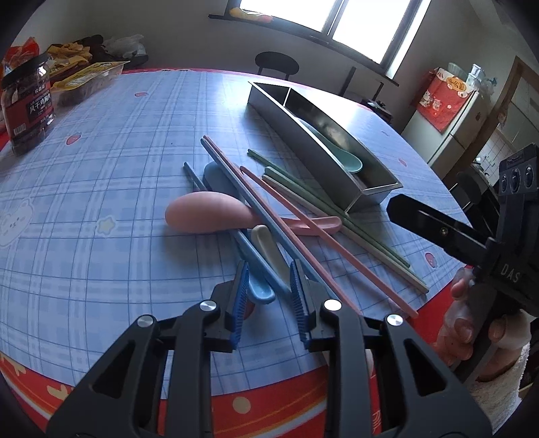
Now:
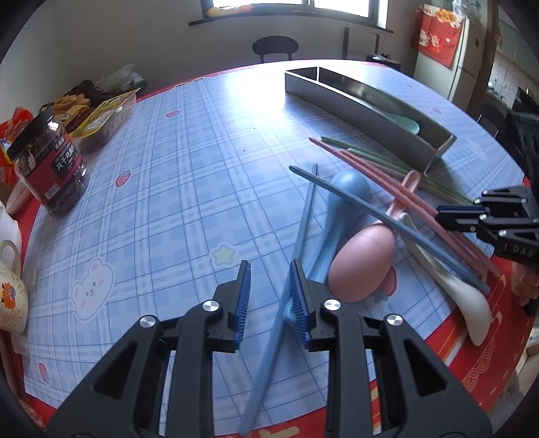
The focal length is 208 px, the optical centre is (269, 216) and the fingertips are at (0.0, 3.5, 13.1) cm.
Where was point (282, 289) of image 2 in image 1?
[135, 270]
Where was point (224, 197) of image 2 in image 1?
[132, 178]
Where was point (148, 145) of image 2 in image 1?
[106, 116]
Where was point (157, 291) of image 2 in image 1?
[52, 239]
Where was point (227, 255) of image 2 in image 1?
[108, 227]
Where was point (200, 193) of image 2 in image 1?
[116, 169]
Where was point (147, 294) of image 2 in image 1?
[45, 239]
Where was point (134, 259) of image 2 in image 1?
[49, 208]
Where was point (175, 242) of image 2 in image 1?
[79, 203]
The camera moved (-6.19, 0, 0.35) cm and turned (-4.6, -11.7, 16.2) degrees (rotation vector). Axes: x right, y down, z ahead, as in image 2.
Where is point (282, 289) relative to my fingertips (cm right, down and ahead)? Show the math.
Same point in image 1: (135, 270)
Lens distortion: too large to triangulate
Depth: about 13.2 cm
Right of the camera: about 0.8 cm
Down from the camera: about 4.8 cm
Offset = (right, down, depth) - fingertips = (0.8, 4.8, 13.2) - (0.0, 3.5, 13.1) = (0.8, 1.3, 0.1) cm
Between the fingers? maybe
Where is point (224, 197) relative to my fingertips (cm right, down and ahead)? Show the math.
Same point in image 1: (132, 178)
Lens distortion: too large to triangulate
Depth: about 18.0 cm
Right of the camera = (x - centre x) * depth / focal length = (224 - 269) * 18.0 / 208 = -3.9 cm
Down from the camera = (y - centre y) * depth / focal length = (197 - 216) * 18.0 / 208 = -1.6 cm
Offset = (right, down, depth) - fingertips = (-3.9, -1.6, 18.0) - (0.0, 3.5, 13.1) = (-3.9, -5.1, 4.9) cm
Between the fingers? no
